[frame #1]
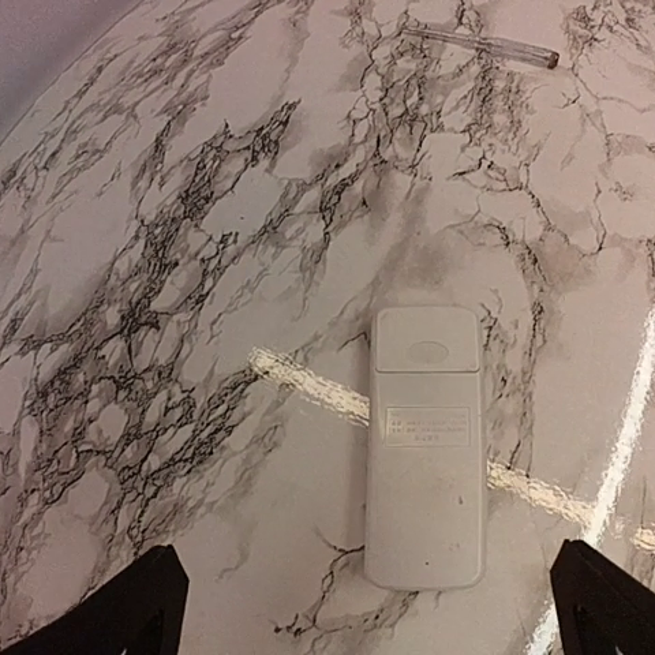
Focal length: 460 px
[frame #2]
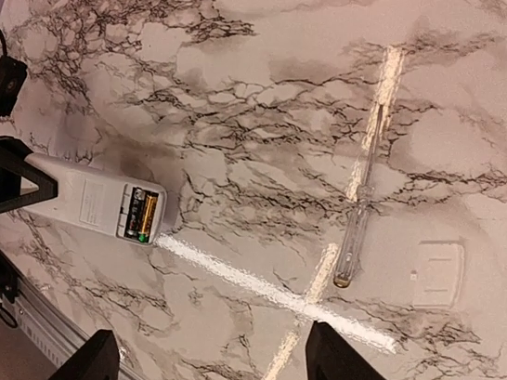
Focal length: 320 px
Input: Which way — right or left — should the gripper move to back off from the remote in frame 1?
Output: left
